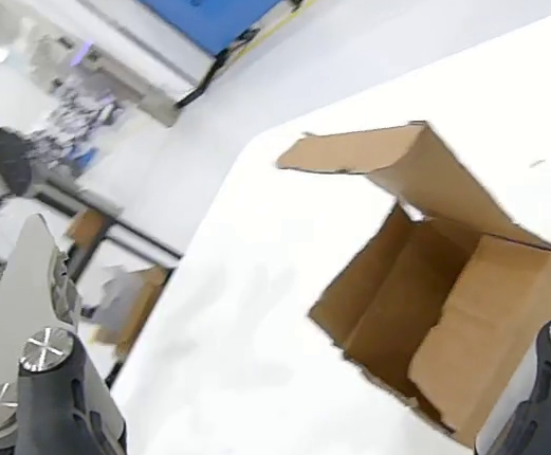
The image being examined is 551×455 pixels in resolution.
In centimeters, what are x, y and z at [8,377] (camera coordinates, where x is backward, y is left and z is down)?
(-9.5, 4.7, 2.6)

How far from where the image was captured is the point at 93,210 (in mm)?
1443

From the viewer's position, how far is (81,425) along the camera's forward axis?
79mm

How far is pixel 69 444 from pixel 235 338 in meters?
0.459

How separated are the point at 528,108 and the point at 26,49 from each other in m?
5.370

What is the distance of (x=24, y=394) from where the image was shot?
0.084 m

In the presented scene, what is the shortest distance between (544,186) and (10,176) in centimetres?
39.3

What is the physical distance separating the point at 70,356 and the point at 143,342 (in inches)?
26.86

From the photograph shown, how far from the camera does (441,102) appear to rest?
17.32 inches

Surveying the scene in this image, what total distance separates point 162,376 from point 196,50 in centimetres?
414.1

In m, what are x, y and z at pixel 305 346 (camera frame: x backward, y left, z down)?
(-0.420, -0.020, 0.096)

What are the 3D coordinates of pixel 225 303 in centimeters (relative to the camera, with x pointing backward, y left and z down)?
(-58.6, 6.0, 8.4)

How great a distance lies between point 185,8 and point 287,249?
12.864ft

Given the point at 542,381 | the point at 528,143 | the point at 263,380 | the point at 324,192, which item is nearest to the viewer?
the point at 542,381

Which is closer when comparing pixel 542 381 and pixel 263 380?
pixel 542 381

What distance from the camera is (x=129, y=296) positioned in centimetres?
146.9

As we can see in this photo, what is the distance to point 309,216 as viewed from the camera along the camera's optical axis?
53.3 cm

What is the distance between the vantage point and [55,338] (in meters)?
0.093

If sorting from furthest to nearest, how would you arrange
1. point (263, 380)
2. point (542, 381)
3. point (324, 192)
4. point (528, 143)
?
1. point (324, 192)
2. point (263, 380)
3. point (528, 143)
4. point (542, 381)

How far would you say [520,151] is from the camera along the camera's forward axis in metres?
0.328

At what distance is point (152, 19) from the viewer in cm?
418.7

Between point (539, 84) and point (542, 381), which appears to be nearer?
point (542, 381)

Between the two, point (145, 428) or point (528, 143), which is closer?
point (528, 143)
